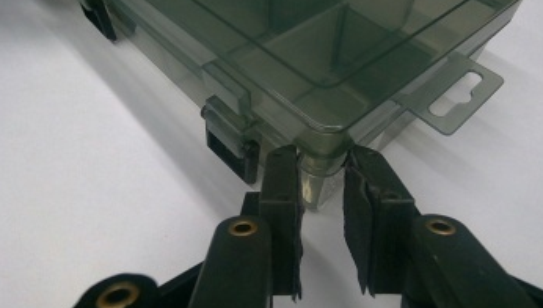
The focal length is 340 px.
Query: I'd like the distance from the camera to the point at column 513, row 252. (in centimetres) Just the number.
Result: 12.4
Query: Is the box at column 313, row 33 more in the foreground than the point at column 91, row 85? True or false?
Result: True
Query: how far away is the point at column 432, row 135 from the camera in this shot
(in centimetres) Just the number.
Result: 15.6
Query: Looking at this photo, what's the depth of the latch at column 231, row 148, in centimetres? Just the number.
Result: 11.8
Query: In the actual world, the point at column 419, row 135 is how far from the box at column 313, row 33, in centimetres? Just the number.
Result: 7.2
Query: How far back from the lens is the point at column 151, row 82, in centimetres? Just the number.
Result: 17.3
